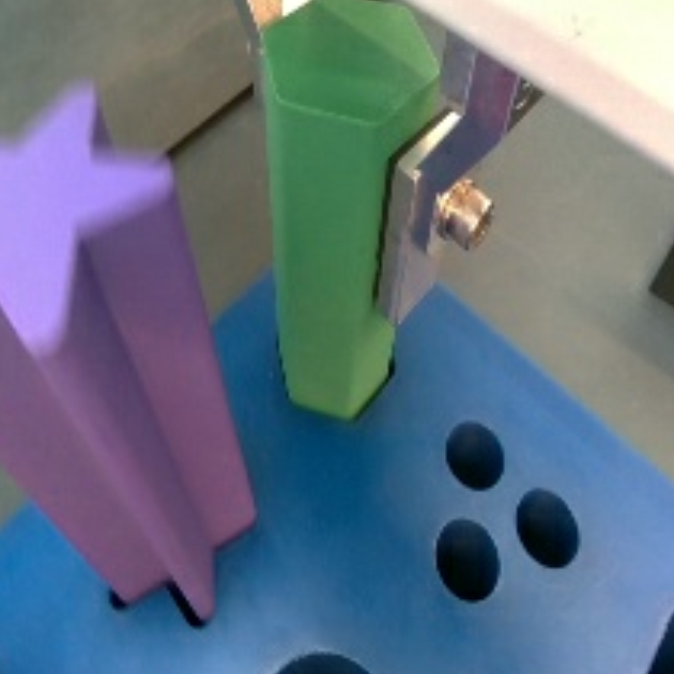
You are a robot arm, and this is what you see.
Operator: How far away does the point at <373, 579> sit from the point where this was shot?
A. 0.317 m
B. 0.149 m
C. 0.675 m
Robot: B.
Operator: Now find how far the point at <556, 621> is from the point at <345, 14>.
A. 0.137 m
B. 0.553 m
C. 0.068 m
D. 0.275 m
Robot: A.
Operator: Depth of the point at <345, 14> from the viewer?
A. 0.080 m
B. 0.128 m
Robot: B.
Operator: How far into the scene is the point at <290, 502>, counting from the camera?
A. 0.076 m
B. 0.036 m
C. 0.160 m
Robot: C.
